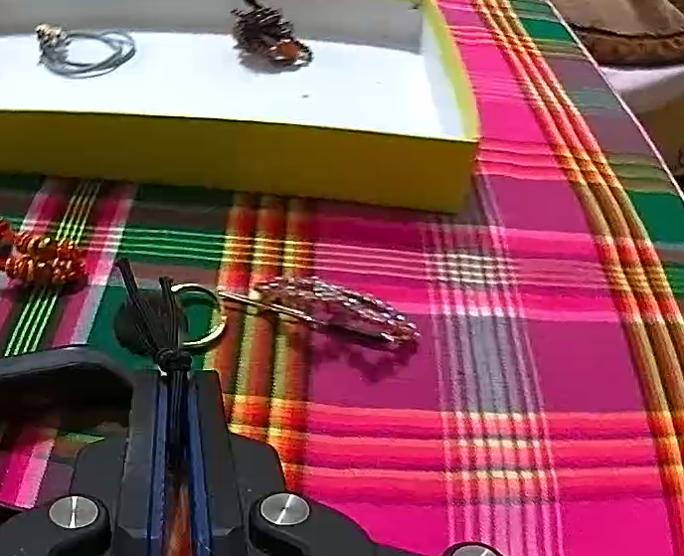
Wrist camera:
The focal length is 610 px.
Query: What distance separates the spot at pixel <499, 499> from the camera, in centimeters? A rough figure will do.
Result: Around 16 centimeters
Query: What distance separates the spot at pixel <423, 26> from the camera, in centimeters? A rough figure will do.
Result: Around 32 centimeters
Query: What distance separates the spot at pixel <125, 462> from the camera, in centimeters? A rough figure will do.
Result: Around 9 centimeters
Query: What distance separates the spot at pixel <261, 434> from the camera, in centimeters? A rough figure will do.
Result: Around 16 centimeters
Query: What distance separates the spot at pixel <394, 320> from the camera, in centimeters? A rough figure will do.
Result: Around 18 centimeters
